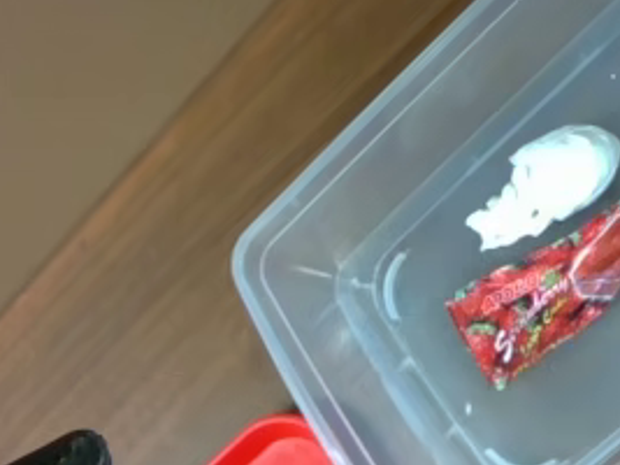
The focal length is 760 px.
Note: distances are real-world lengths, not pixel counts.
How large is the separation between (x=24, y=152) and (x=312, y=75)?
191 millimetres

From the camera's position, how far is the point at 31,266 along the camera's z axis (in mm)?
614

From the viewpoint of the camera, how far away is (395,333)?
43.7 centimetres

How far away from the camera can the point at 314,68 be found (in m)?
0.52

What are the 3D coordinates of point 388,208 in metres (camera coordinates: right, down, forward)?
(0.047, -0.014, 0.435)

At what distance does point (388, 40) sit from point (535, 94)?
117 millimetres

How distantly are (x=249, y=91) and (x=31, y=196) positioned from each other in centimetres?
16.3

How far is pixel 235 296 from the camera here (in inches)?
20.22

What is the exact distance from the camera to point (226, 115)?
0.55 metres

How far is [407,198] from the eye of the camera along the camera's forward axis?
43.9 cm

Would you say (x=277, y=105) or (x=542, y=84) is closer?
(x=542, y=84)

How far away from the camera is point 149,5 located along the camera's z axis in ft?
1.62

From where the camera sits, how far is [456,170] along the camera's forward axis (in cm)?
43.3

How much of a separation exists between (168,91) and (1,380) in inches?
9.78

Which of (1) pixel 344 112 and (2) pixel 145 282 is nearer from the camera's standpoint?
(1) pixel 344 112

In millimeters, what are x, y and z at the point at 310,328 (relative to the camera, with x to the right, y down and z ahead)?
(2, 50, 405)

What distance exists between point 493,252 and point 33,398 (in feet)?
1.18

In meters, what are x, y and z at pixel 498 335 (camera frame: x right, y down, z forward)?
(0.099, 0.054, 0.388)

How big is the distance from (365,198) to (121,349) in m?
0.24

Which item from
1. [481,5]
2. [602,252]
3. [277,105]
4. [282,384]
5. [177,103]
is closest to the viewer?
[481,5]

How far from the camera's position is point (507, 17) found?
34.7cm

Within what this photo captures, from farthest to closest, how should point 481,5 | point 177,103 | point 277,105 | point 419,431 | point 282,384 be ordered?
1. point 177,103
2. point 277,105
3. point 282,384
4. point 419,431
5. point 481,5

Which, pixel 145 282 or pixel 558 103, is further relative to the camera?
pixel 145 282
